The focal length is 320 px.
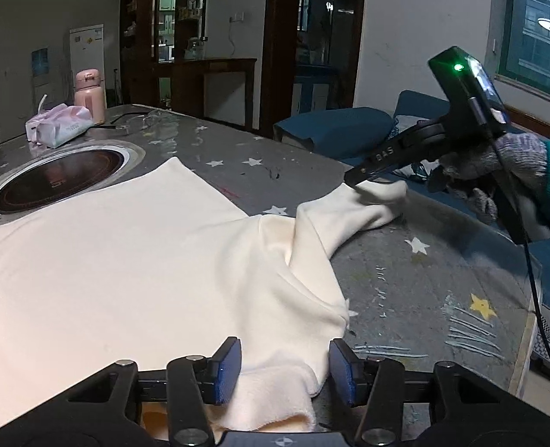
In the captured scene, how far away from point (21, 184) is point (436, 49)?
1.897 m

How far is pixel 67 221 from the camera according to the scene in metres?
0.276

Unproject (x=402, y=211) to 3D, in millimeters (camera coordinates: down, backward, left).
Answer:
(-16, -330, -138)

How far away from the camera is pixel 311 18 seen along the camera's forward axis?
3207 millimetres

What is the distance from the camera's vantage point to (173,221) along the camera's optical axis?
278mm

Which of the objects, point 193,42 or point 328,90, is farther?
point 328,90

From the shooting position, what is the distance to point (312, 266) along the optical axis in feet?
0.691

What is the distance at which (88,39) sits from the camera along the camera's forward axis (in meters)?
3.192

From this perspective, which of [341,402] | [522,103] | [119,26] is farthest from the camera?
[119,26]

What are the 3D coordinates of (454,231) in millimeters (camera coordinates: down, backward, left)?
(3, -309, -193)

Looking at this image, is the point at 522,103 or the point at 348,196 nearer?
the point at 348,196

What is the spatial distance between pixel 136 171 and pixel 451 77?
0.382 metres

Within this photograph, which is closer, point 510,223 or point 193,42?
point 510,223

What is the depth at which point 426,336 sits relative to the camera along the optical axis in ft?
0.600

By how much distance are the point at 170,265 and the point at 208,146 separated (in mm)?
321

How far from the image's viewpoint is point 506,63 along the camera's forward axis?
160.2cm

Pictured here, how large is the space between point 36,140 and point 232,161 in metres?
0.569

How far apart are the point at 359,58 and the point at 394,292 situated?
1974 mm

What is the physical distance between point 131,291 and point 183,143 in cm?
36.8

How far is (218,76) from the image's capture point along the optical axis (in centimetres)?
275.4

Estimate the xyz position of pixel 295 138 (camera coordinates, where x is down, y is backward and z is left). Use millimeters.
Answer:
(-347, -1278, -82)

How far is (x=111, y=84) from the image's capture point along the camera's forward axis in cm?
390.5

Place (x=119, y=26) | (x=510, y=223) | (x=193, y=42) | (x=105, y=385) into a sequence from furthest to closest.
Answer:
(x=119, y=26)
(x=193, y=42)
(x=510, y=223)
(x=105, y=385)
